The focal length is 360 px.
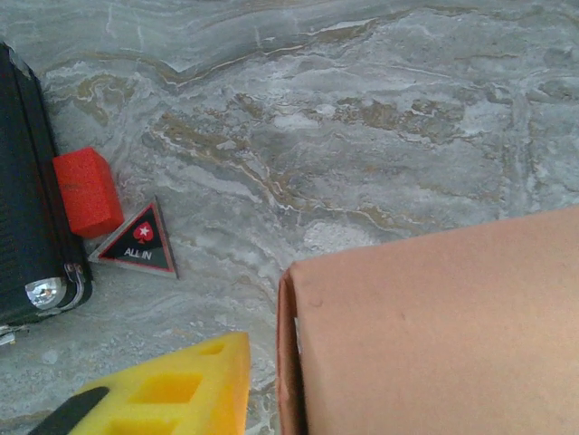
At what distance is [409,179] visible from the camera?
308mm

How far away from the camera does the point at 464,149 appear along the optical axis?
319 millimetres

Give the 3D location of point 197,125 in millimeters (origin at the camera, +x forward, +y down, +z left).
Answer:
(307, -80, 83)

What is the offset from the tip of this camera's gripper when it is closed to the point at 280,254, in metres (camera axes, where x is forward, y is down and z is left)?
(0.193, -0.006, 0.012)

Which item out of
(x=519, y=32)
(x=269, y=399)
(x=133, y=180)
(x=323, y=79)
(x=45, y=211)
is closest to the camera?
(x=45, y=211)

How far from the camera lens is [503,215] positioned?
1.006ft

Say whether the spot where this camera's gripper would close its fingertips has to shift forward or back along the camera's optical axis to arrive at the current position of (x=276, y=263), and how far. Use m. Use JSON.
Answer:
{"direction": "forward", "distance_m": 0.192}

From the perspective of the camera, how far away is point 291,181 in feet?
0.987

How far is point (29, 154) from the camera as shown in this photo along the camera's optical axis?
0.235m

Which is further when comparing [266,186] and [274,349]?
[266,186]

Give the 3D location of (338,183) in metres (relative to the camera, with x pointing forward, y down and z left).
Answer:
(0.303, -0.029, -0.038)

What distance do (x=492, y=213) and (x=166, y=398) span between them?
31.0cm

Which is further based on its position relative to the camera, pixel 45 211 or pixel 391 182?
pixel 391 182

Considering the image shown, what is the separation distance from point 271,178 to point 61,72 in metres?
0.210

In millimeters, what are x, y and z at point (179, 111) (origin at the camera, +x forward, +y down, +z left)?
(309, -93, 100)

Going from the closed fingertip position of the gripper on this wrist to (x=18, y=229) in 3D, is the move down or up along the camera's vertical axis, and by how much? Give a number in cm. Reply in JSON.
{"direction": "up", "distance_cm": 2.8}

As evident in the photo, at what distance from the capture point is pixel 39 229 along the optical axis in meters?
0.218

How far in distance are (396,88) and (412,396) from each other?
323 millimetres

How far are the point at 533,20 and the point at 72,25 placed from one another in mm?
448

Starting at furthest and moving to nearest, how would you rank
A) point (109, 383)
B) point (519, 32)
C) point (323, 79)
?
point (519, 32), point (323, 79), point (109, 383)

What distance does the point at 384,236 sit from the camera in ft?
0.969

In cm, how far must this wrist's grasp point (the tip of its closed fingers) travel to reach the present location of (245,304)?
19.0

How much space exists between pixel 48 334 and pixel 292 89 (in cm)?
27.9

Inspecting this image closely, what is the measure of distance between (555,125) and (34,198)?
1.417ft

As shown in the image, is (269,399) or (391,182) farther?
(391,182)

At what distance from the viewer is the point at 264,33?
1.092ft

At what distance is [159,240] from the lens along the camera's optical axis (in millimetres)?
275
